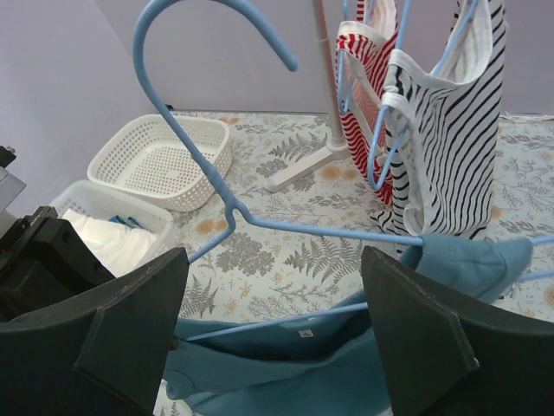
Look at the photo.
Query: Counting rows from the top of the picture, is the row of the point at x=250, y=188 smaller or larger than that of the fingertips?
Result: smaller
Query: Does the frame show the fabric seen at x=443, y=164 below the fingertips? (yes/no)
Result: no
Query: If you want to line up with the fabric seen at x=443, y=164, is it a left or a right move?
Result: right
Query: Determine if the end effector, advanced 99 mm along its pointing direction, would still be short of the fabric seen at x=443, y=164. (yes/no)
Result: yes
